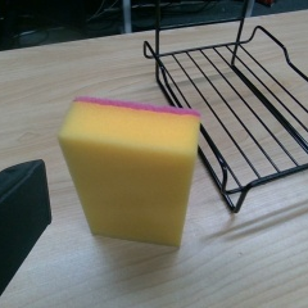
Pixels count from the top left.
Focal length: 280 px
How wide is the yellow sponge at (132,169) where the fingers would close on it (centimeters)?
6.6 cm
